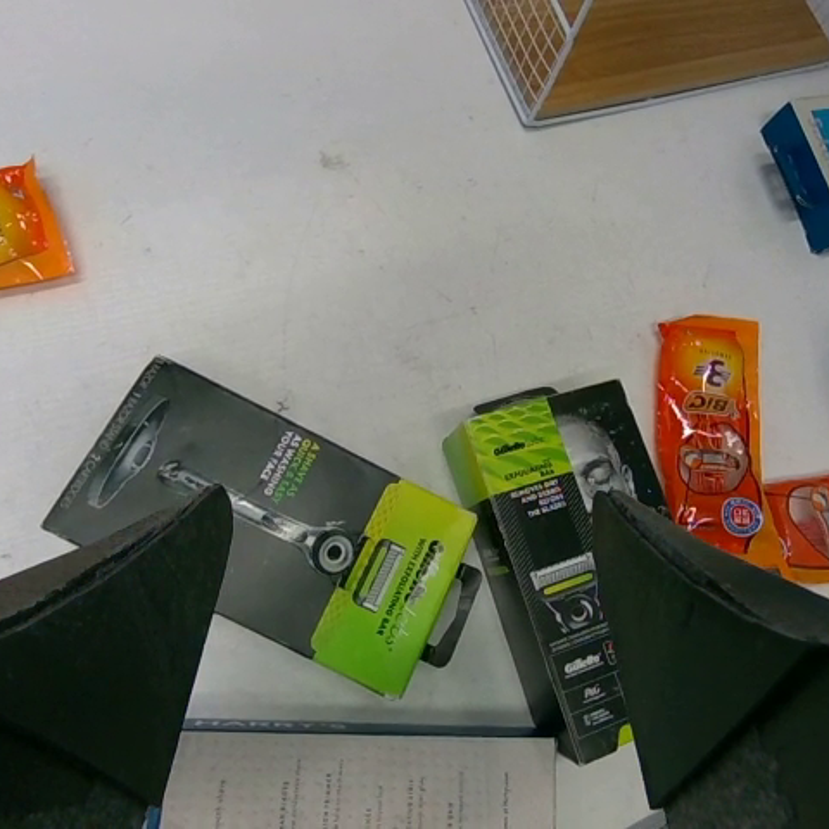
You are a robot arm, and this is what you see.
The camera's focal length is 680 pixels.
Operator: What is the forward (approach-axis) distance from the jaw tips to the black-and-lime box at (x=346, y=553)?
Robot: 7.7 cm.
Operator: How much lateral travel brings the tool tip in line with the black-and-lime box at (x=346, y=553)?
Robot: Left by 4.0 cm.
